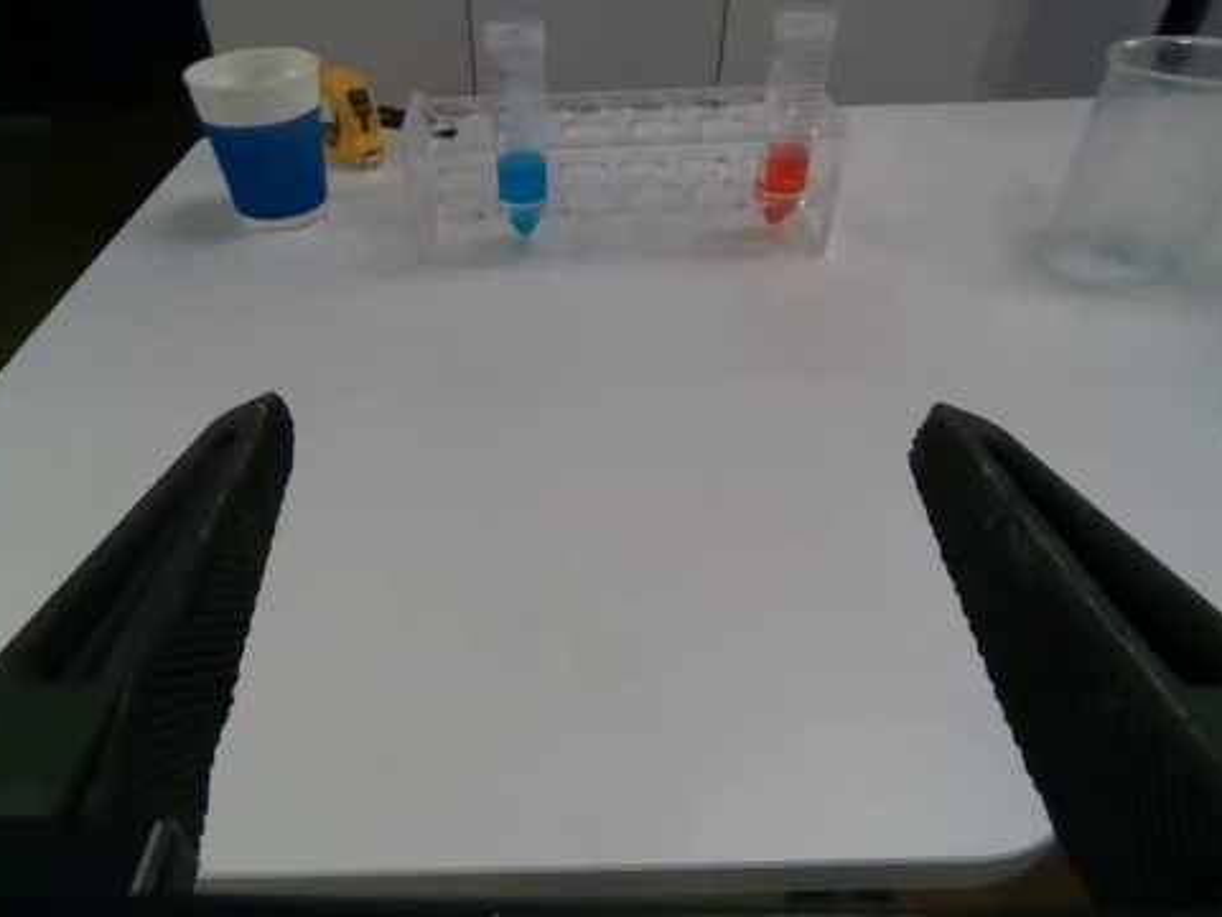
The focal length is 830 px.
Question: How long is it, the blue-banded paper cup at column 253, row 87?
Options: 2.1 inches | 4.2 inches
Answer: 4.2 inches

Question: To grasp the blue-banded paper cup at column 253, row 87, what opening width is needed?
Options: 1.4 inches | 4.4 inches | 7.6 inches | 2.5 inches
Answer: 2.5 inches

